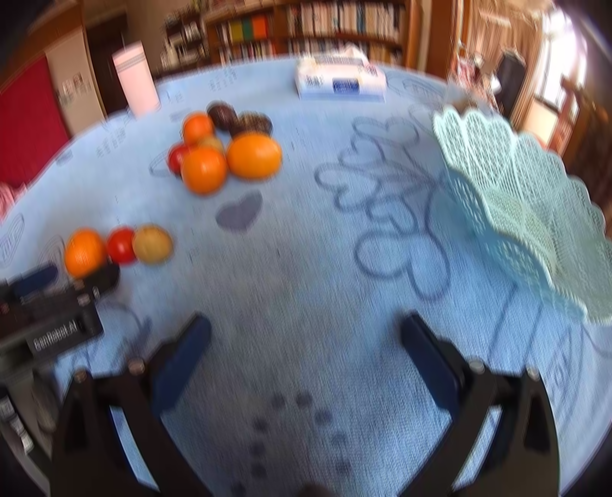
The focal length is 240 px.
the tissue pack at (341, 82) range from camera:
0.259 metres
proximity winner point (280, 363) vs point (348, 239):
point (280, 363)
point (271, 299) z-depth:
0.118 metres
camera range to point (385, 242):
0.135 metres
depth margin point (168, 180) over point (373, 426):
0.105 metres
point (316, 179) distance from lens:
0.171 metres
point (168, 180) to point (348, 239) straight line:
0.167 metres
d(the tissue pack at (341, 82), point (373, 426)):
0.356 metres
